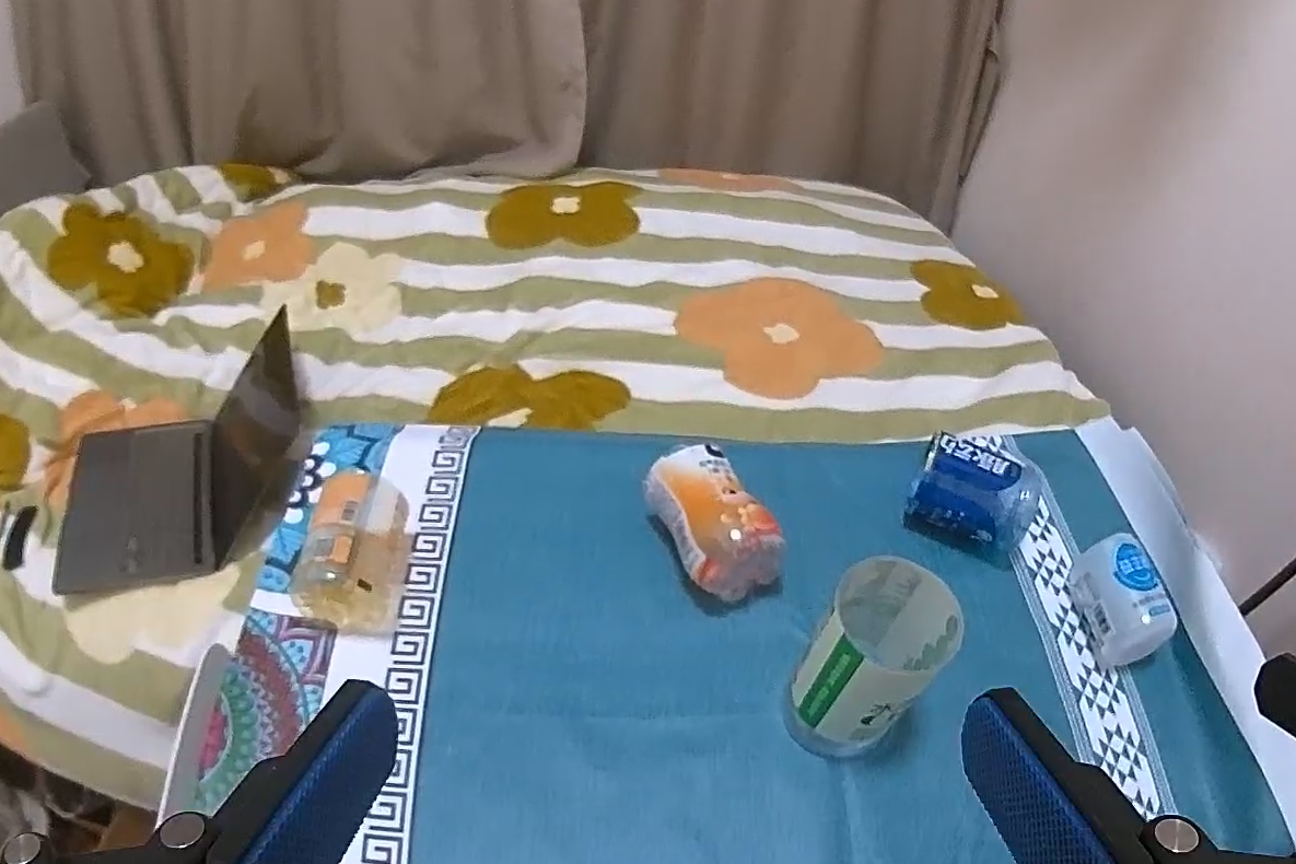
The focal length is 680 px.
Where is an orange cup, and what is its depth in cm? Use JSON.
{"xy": [714, 521], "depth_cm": 38.2}
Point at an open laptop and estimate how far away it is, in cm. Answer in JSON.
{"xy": [184, 481], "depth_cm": 66.0}
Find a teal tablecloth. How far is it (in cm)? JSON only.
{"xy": [602, 790], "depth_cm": 32.4}
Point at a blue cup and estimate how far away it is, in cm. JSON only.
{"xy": [971, 488], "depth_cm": 42.6}
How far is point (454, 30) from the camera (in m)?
1.022
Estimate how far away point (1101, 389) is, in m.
1.032
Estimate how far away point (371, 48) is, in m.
1.024
